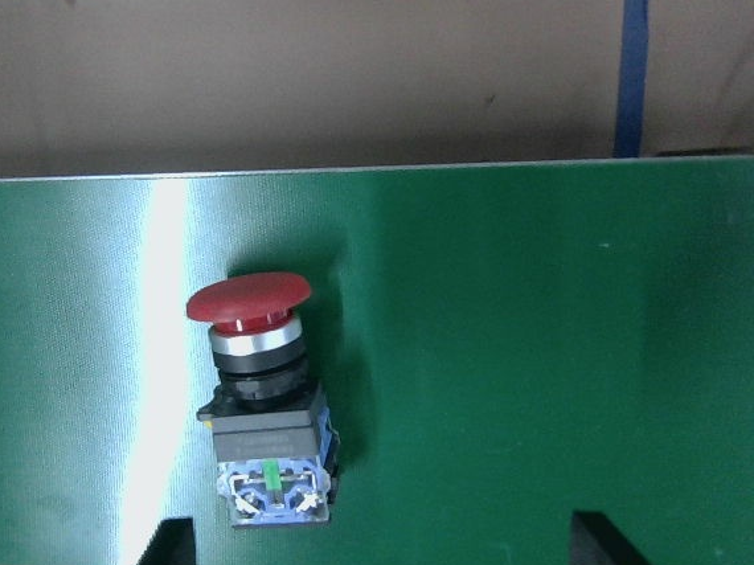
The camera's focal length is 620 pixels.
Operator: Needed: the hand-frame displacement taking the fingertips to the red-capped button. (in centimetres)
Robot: left 3.6, then up 5.6, then forward 2.3
